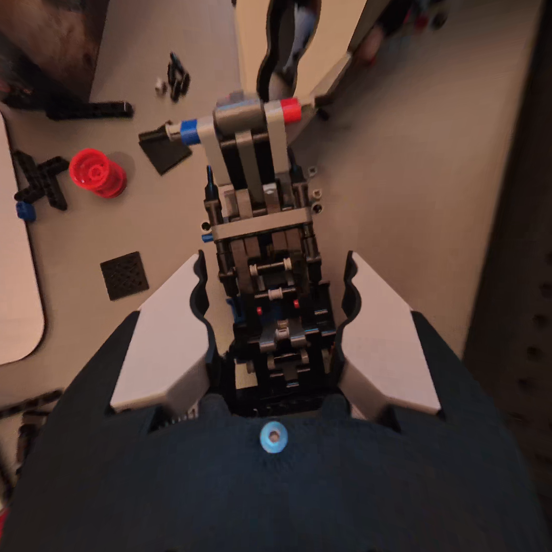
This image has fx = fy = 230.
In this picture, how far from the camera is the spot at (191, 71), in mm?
194 millimeters
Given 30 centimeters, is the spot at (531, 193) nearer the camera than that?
yes
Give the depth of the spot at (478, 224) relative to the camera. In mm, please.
176 millimeters
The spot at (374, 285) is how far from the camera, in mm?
101 millimeters
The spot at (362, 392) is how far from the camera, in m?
0.065 meters
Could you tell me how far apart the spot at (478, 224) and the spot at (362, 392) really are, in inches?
7.3 inches
